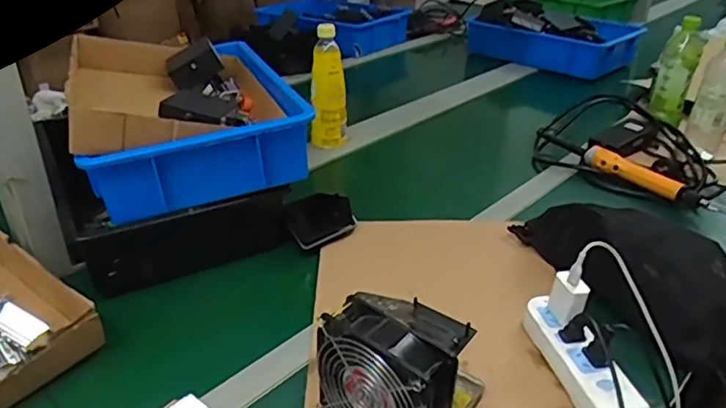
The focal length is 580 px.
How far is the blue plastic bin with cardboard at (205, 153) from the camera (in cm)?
84.3
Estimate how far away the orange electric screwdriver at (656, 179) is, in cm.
94.7
